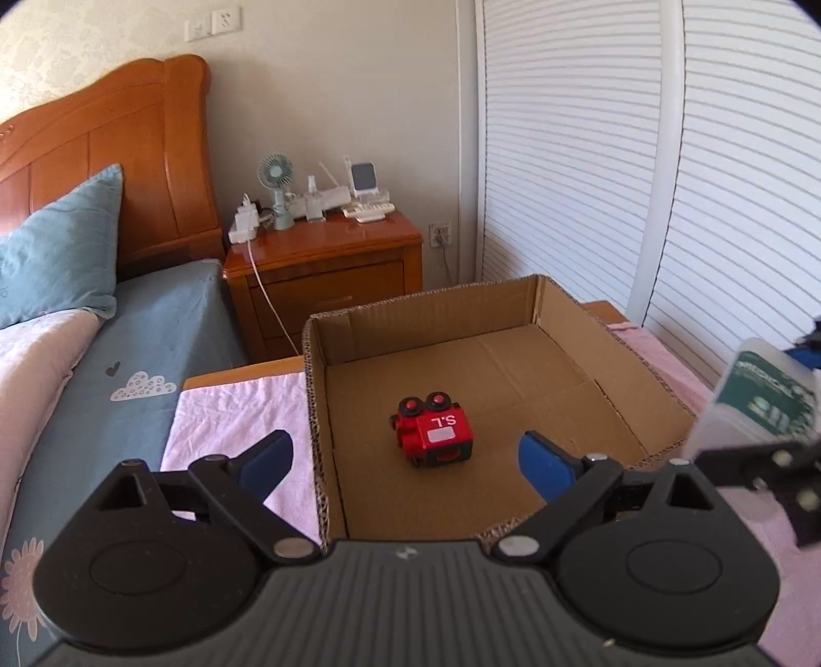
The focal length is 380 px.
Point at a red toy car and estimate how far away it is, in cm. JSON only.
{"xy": [434, 434], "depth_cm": 26.2}
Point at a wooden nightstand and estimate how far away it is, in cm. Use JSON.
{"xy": [340, 262], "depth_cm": 85.9}
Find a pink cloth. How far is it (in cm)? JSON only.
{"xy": [226, 417], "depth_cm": 34.3}
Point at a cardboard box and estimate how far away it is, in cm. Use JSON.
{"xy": [523, 357], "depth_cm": 37.5}
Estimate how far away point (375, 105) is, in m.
1.019
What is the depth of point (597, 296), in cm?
79.5
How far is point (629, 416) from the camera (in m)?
0.281
